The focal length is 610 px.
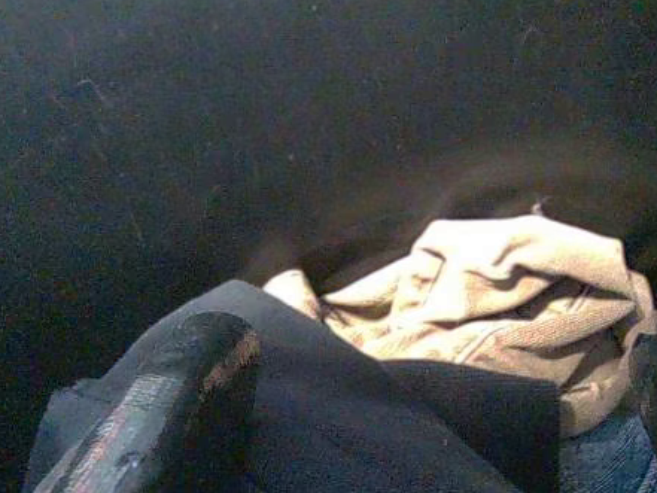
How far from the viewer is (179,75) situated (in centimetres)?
16.2

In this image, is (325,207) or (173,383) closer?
(173,383)

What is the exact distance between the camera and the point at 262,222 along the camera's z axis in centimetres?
19.9

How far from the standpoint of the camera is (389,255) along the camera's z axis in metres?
0.208

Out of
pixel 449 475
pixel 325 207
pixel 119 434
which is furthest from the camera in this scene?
pixel 325 207

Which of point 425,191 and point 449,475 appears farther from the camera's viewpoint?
point 425,191

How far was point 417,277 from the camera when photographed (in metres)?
0.180

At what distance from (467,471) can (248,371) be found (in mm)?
38

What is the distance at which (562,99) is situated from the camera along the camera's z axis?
0.157 meters

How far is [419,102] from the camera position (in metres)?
0.168

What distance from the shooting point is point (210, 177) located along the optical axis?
185mm

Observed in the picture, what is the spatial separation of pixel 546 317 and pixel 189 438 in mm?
125

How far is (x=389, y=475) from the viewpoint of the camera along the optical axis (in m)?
0.091

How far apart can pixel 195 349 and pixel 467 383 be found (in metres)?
0.082

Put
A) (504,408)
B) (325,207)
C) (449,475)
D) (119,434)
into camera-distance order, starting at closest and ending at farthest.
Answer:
(119,434) → (449,475) → (504,408) → (325,207)

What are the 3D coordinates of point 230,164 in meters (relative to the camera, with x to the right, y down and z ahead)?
(-0.028, -0.024, 0.183)

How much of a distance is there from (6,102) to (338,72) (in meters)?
0.083

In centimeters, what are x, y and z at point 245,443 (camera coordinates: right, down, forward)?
(-1.3, 3.0, 9.3)

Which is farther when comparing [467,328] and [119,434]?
[467,328]

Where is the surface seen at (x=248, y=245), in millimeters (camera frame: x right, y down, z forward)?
(-26, 0, 204)

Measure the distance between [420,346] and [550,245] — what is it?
4.6cm

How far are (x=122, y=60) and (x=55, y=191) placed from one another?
0.149 ft

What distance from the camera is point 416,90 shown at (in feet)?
0.541
